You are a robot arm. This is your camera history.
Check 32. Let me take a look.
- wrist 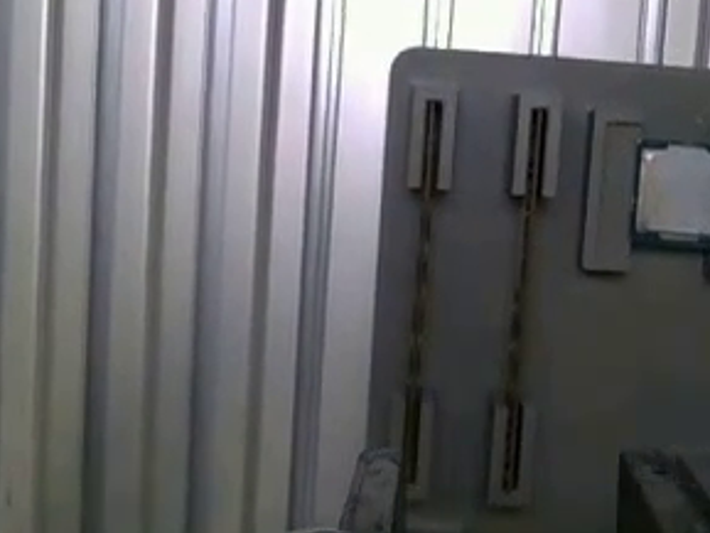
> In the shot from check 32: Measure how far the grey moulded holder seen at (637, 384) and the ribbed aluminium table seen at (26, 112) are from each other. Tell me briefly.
I get 24.3 centimeters.
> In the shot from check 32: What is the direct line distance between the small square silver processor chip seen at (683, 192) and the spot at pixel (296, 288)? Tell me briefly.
14.4 centimeters
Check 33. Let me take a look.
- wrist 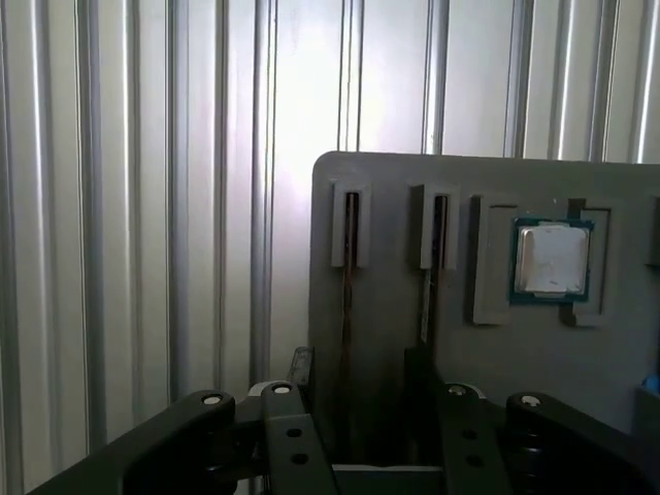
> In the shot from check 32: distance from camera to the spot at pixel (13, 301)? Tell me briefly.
Somewhere near 36.9 centimeters.
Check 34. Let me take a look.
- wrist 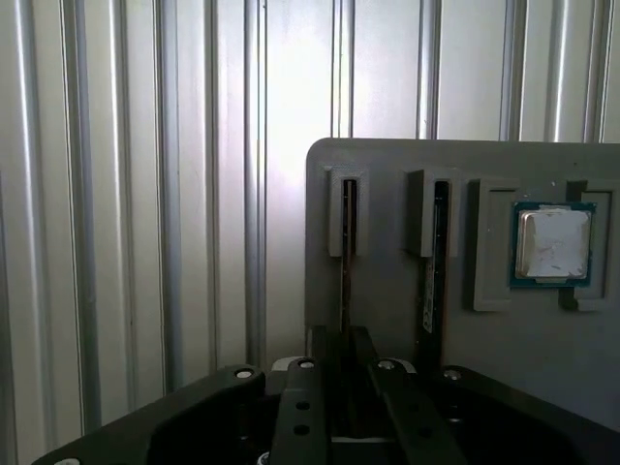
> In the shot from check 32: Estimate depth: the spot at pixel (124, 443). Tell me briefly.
37.4 centimeters, roughly.
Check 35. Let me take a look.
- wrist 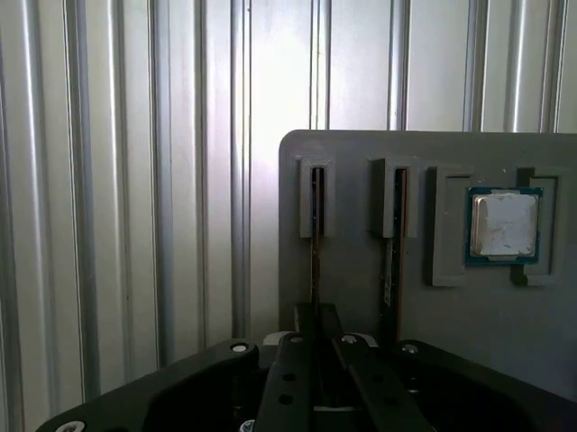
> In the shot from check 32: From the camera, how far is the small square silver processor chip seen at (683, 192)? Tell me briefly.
Roughly 33.0 centimeters.
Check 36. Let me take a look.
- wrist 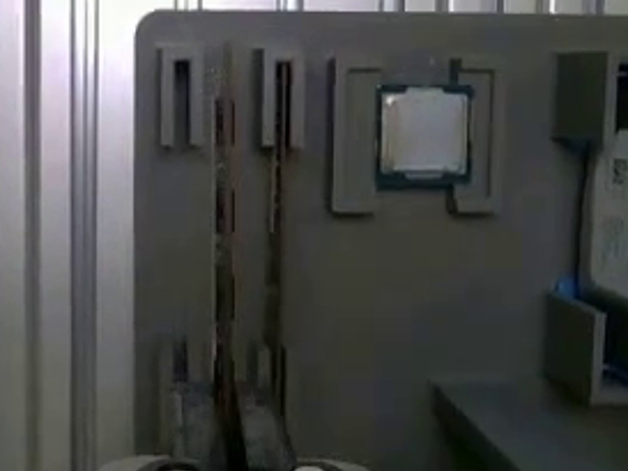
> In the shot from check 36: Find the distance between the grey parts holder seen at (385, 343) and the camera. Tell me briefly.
I'd estimate 36.6 centimeters.
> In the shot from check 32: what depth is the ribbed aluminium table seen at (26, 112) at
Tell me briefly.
Roughly 35.9 centimeters from the viewpoint.
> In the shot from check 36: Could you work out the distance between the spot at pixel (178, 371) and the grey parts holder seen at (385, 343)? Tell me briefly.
It's about 8.1 centimeters.
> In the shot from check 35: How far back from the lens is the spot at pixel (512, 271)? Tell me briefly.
I'd say 17.9 centimeters.
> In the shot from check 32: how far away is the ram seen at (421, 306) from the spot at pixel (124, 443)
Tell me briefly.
Just about 12.4 centimeters.
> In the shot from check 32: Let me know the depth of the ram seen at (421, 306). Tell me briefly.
35.0 centimeters from the camera.
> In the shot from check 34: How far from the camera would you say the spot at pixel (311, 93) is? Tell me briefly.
Estimated at 17.0 centimeters.
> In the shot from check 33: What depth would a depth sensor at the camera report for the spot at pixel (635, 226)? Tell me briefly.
18.7 centimeters or so.
